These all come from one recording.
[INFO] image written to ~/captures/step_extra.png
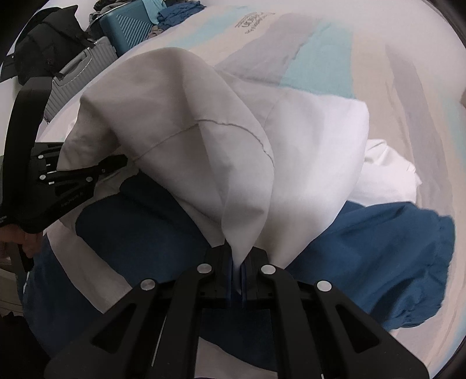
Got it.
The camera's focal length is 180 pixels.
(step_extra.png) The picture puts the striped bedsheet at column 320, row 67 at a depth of two hundred eighty-eight millimetres.
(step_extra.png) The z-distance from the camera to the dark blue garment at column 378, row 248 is one hundred twenty-three millimetres.
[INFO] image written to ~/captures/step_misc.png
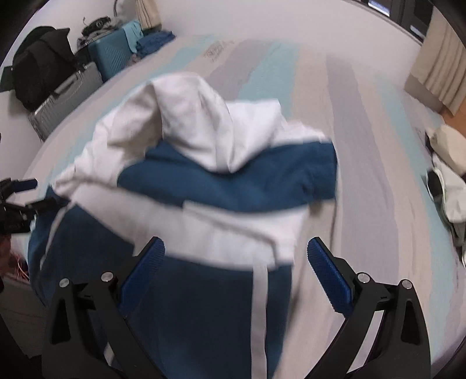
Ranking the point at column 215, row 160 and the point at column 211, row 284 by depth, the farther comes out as the point at column 215, row 160.
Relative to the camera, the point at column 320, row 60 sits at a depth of six hundred eighty-five millimetres.
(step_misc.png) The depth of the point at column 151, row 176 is two hundred forty-one millimetres.
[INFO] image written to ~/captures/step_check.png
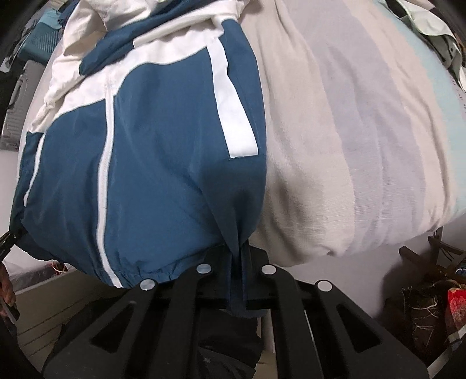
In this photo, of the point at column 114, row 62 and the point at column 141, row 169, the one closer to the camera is the point at column 141, row 169.
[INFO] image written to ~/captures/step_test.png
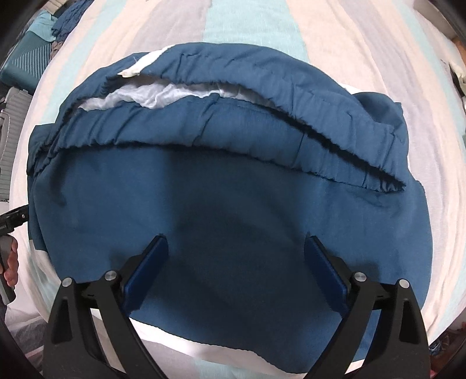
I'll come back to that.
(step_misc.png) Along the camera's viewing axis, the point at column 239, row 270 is two hundred four millimetres out.
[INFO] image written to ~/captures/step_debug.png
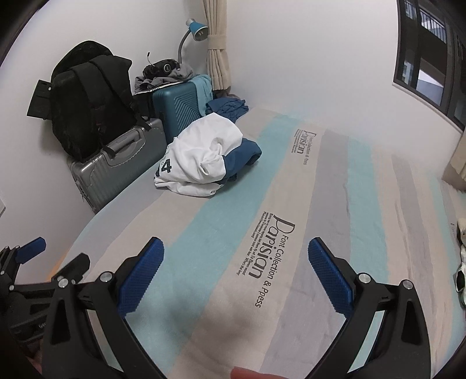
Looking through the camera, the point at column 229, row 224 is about four hundred ninety-eight millimetres away.
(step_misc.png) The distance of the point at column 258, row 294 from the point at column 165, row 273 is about one hundred twenty millimetres.
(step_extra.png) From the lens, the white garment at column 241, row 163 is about ninety-six millimetres away.
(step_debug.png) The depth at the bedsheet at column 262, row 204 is five hundred fifty-nine millimetres.
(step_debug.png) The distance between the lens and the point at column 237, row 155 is five hundred forty-eight millimetres.
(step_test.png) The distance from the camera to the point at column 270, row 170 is one hundred twenty-six millimetres.
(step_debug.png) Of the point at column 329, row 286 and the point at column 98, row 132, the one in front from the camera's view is the point at column 329, row 286.
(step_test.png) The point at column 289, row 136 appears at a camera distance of one hundred twelve millimetres.
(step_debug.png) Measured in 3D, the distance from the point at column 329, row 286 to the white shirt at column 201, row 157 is four hundred ninety-five millimetres.
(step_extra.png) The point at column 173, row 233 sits one hundred forty-three millimetres from the camera.
